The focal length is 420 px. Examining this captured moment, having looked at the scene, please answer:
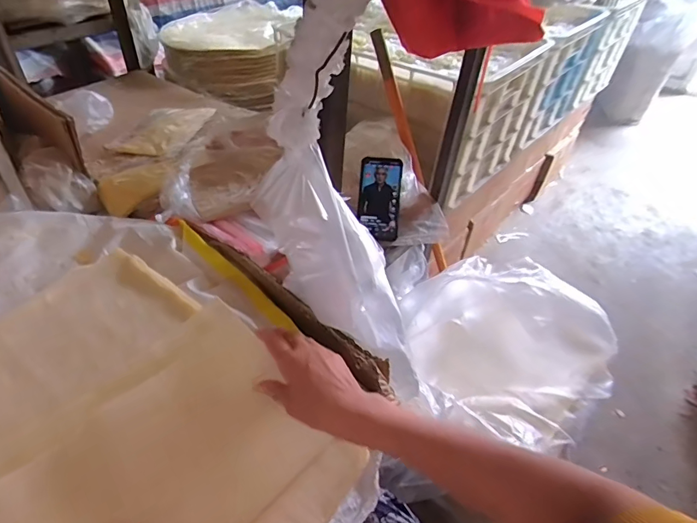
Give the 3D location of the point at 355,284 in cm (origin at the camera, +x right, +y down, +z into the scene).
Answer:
(0.5, 2.7, 49.3)

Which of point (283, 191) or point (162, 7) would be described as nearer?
point (283, 191)

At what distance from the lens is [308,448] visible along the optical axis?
437mm

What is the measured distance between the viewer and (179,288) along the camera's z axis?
1.953 feet

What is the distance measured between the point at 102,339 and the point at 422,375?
56.6 centimetres

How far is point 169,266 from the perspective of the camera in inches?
25.32

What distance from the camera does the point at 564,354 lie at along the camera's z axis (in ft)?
2.91

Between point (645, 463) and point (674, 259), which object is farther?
point (674, 259)

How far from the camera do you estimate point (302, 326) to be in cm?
57.4

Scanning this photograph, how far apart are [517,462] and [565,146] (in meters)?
1.80

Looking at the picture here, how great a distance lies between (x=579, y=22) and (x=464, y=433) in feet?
4.04

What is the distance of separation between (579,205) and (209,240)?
1621 mm

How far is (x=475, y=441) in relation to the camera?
14.49 inches

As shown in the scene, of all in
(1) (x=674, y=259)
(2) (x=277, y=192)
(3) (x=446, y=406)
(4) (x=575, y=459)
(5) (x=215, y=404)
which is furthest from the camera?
(1) (x=674, y=259)

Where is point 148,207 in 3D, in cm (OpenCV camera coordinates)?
(-39.5, -10.7, 78.9)

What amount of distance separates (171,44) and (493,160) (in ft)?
3.49

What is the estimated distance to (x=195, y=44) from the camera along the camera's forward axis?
1314mm

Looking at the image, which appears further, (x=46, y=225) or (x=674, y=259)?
(x=674, y=259)

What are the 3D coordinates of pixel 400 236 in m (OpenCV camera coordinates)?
(0.090, -0.046, 0.778)

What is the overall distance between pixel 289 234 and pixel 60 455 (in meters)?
0.34

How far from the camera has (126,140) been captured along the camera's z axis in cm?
95.4

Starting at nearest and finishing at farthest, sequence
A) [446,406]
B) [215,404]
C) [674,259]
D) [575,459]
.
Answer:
[215,404]
[446,406]
[575,459]
[674,259]

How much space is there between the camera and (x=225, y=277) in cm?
64.8
